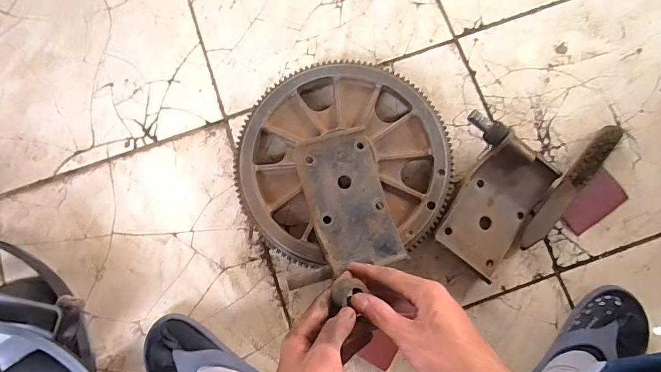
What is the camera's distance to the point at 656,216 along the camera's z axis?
60.6 cm

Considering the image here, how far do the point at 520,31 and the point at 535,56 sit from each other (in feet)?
0.16

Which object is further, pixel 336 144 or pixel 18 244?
pixel 18 244

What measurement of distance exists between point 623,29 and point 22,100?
3.288 ft

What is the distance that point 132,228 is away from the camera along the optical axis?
2.144 feet

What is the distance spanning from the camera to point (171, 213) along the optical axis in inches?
25.91

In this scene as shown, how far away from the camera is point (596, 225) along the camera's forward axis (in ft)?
2.00

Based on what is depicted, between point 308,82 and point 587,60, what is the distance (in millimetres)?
452

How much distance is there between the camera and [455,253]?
1.940 ft

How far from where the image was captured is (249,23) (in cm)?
70.6

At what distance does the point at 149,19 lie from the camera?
2.336ft

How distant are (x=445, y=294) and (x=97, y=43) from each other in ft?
2.31

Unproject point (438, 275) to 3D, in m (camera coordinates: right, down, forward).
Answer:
(0.164, 0.135, 0.614)

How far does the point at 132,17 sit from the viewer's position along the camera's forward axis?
0.72 metres

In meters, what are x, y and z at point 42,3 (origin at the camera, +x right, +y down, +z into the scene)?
(-0.510, -0.323, 0.739)

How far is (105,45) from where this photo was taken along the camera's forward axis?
71.3 centimetres

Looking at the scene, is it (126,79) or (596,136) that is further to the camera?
(126,79)

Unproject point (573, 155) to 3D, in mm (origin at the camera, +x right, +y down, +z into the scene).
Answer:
(378, -47, 627)

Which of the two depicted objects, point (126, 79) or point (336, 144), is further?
point (126, 79)

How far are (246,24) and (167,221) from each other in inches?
14.01

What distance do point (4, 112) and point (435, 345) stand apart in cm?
77.8
